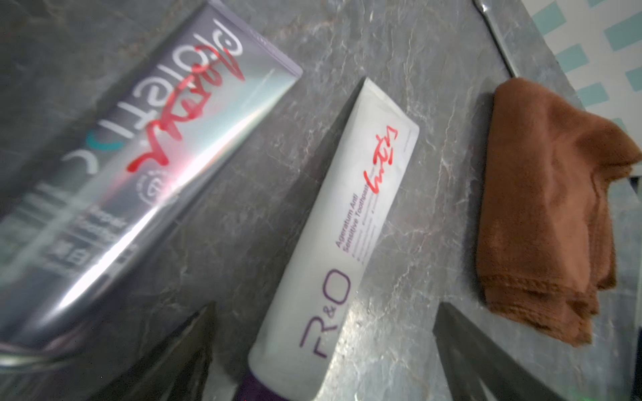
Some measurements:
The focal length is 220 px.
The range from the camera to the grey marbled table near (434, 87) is 170 millimetres.
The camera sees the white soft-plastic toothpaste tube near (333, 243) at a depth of 100 millimetres.
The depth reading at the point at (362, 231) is 108 millimetres.
